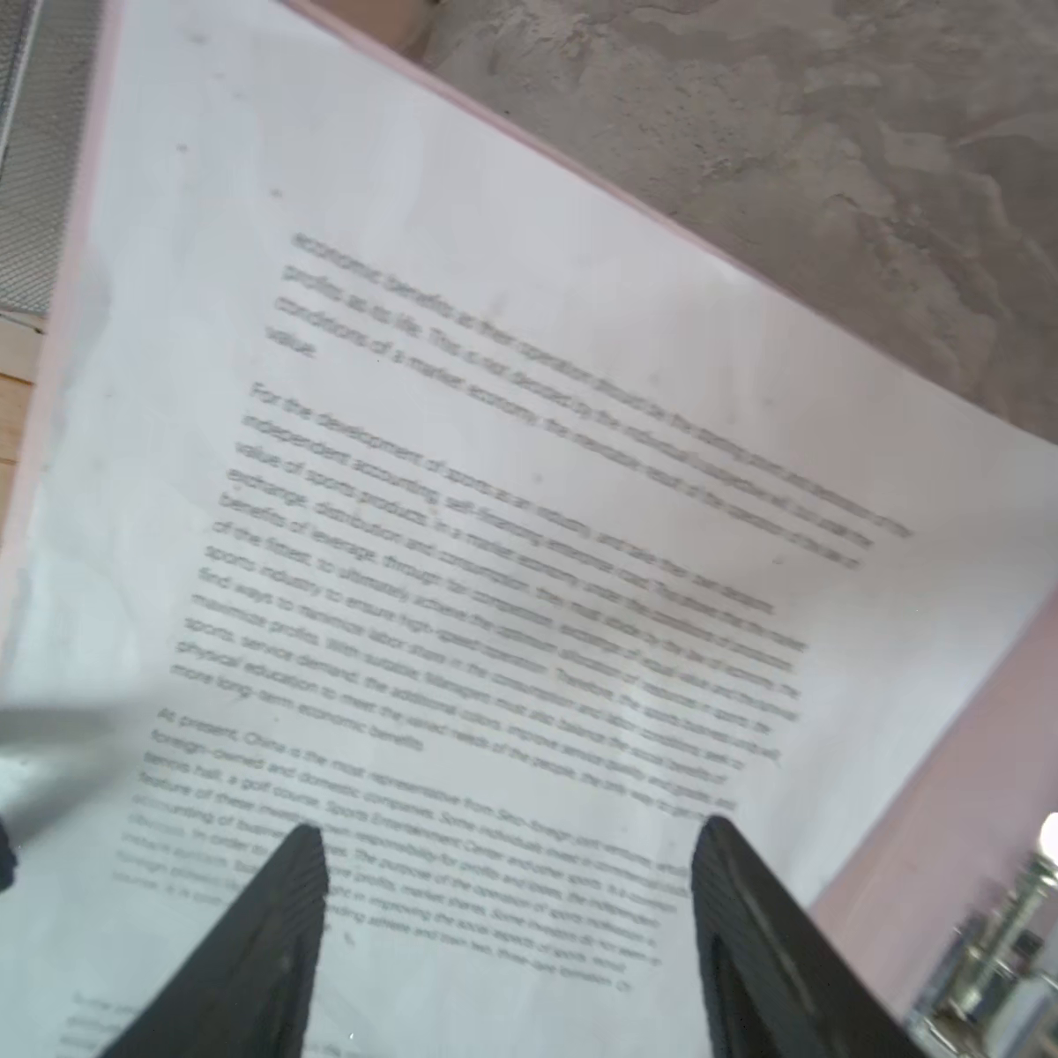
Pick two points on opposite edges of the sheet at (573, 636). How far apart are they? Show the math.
Real span ≈ 23.0 cm
Endpoints: (10, 515), (950, 718)
Apparent span = √((950 - 10)² + (718 - 515)²) = 962 px
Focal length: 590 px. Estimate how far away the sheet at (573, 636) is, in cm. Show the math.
Distance from the camera = focal length × real span / apparent span = 590 × 23.0 / 962 = 14.1 cm
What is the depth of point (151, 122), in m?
0.101
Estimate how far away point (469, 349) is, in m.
0.119
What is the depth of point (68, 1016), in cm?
15.3
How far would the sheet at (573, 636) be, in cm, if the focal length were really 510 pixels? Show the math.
Distance from the camera = focal length × real span / apparent span = 510 × 23.0 / 962 = 12.2 cm
